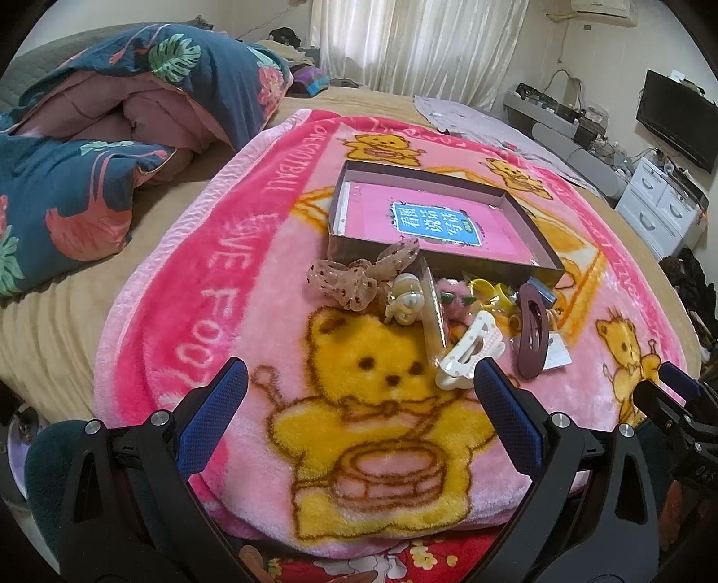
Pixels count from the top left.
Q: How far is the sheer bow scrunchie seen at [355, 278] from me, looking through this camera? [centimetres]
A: About 22.9 centimetres from the camera.
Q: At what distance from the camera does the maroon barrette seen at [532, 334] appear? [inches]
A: Its depth is about 8.7 inches.
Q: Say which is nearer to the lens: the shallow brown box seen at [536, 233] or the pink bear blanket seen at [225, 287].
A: That would be the pink bear blanket.
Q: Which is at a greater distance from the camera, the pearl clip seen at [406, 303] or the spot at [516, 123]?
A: It would be the spot at [516, 123].
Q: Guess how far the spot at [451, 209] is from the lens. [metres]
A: Depth: 0.417 metres.
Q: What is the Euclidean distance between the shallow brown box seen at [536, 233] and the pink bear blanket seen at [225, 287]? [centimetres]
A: They're about 42.7 centimetres apart.
